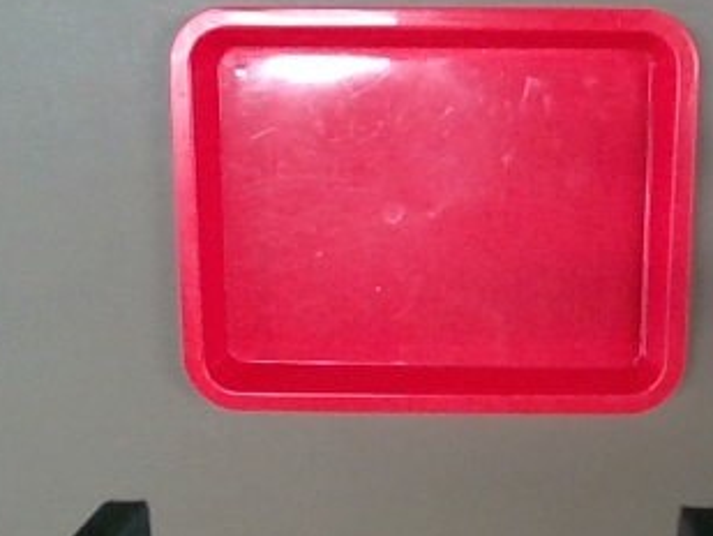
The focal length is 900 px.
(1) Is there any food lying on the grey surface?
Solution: No, there isn't.
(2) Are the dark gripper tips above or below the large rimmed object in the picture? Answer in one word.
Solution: Below
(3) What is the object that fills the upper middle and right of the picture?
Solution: It is an empty red plastic tray with rounded corners.
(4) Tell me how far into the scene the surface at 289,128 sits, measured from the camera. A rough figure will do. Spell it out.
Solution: sixty centimetres
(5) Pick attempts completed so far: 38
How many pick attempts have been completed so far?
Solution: 38 pick attempts
